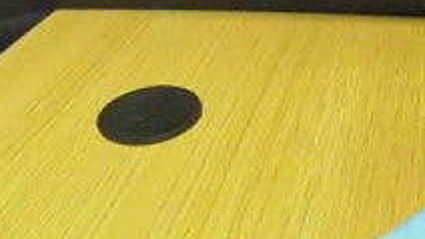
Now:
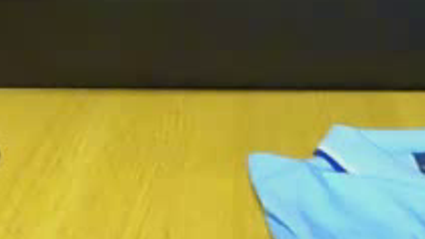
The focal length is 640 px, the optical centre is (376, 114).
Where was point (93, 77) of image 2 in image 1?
[336, 1]
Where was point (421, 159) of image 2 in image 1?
out of view
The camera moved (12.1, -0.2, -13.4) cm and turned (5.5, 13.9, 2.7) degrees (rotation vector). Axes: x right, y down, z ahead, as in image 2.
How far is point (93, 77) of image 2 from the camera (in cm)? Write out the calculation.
In image 1: (336, 1)
Lens distortion: too large to triangulate
Depth by eye ≈ 51.2 cm
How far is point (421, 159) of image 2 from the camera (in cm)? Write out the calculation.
In image 1: out of view, so can't triangulate
Depth by eye ≈ 46.9 cm
